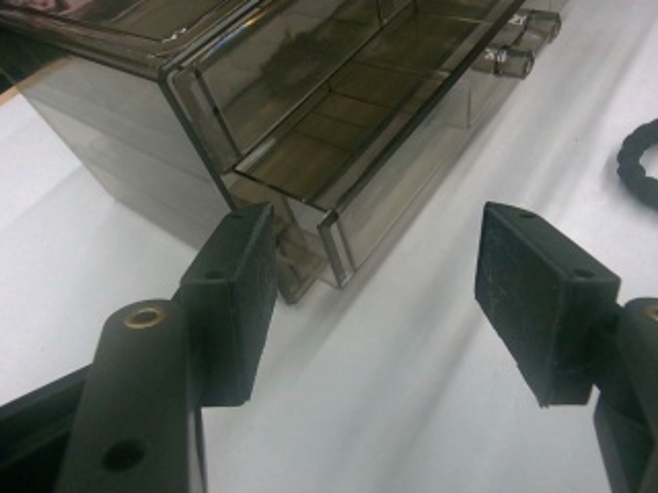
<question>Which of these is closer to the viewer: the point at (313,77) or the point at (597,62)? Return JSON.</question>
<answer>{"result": "point at (313,77)"}</answer>
